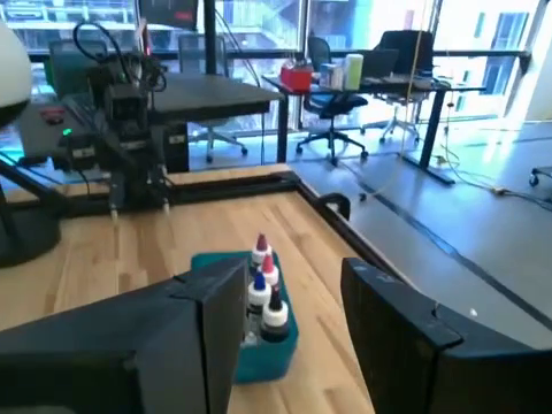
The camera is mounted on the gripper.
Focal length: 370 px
**How far is point column 481, row 113 to point column 468, row 327?
a: 5414 mm b: 2511 mm c: 25163 mm d: 11672 mm**
a

**How far is point column 307, row 320 to point column 454, row 44?
a: 6413 mm b: 12799 mm c: 4540 mm d: 9060 mm**
c

**How far is point column 107, row 135 to point column 326, row 392?
a: 271 mm b: 450 mm**
b

**Point column 326, row 392 vs point column 454, row 44, which is nearer the lens?
a: point column 326, row 392 b: point column 454, row 44**
a

**Which of the two, point column 468, row 327 or point column 107, row 135, is further from the camera?
a: point column 107, row 135 b: point column 468, row 327**
a

**Depth of point column 307, row 320 from the viewer?
a: 252 mm b: 529 mm c: 120 mm d: 1110 mm**
b

**Need the farther of point column 382, row 148 and point column 481, row 113 from the camera.
a: point column 481, row 113 b: point column 382, row 148**
a

